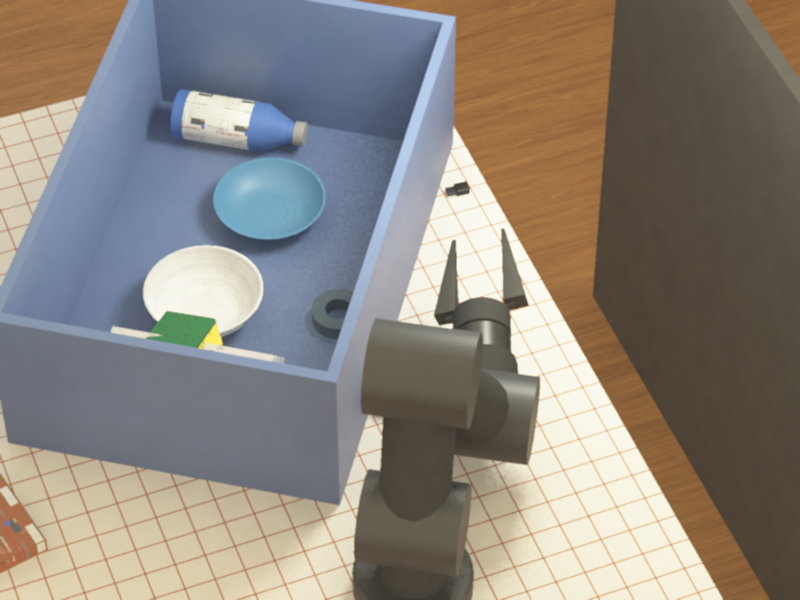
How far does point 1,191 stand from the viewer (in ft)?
11.16

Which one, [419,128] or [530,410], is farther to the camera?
[419,128]

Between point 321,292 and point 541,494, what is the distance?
40.3cm

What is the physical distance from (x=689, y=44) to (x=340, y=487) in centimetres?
87.7

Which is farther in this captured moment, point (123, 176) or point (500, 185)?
point (500, 185)

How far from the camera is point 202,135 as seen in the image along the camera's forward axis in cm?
342.0

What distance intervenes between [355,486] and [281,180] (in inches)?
19.22

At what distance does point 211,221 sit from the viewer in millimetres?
3362

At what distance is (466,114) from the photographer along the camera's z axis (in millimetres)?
4522

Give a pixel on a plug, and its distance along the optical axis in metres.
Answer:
[458,189], 3.389 metres

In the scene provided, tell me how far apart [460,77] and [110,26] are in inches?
24.46

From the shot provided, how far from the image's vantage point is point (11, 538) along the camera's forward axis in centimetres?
301.6

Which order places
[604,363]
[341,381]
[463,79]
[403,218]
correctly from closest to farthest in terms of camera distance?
[341,381] < [403,218] < [604,363] < [463,79]

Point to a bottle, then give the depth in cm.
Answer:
(233, 122), 340.3 cm

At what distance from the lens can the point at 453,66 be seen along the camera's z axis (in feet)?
10.97

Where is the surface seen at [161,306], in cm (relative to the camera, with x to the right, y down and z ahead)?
(-28.9, 0.8, 325.0)

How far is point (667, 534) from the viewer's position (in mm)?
3042

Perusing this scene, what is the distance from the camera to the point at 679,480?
4005mm

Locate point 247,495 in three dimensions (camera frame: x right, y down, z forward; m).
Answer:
(-0.175, 0.225, 3.080)
